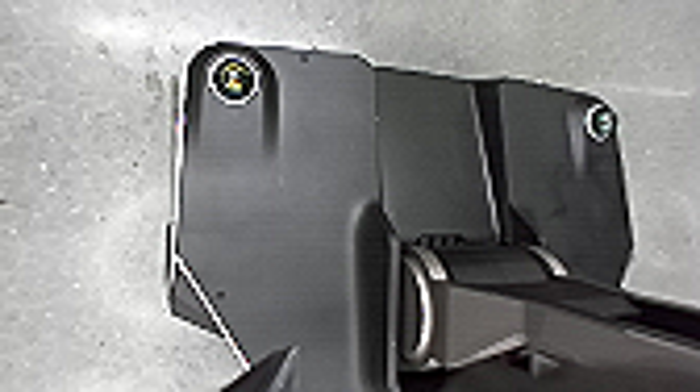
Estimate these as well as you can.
Input: how about the pale grey floor at [85, 210], is it farther than 30 cm from the camera
Write 1 for yes and 0 for no.
Output: 1
Input: How far is the surface at [135, 156] beyond the surface at [331, 327] as seen from the camera? A rough figure will do. Reply in plain English.
Output: Depth-wise, the surface at [135, 156] exceeds the surface at [331, 327] by 25 cm.
Input: The surface at [518, 173] is less than 100 cm from camera, true? Write 1 for yes and 0 for no.
Output: 1
Input: What is the direct line distance between the surface at [402, 35] and the pale grey floor at [85, 210]? A rough figure will do. Reply in plain English.
Output: In the real scene, the surface at [402, 35] and the pale grey floor at [85, 210] are separated by 70 cm, point to point.
Input: Which is farther from the spot the photo was taken from, the surface at [414, 202] or the surface at [193, 273]? Reply in plain English.
Output: As for the surface at [414, 202] and the surface at [193, 273], the farther away is the surface at [414, 202].
Input: distance the surface at [135, 156] and the surface at [518, 173]
A rough figure will do. Reply in plain English.
Output: Going straight from the surface at [135, 156] to the surface at [518, 173] covers 63 cm.
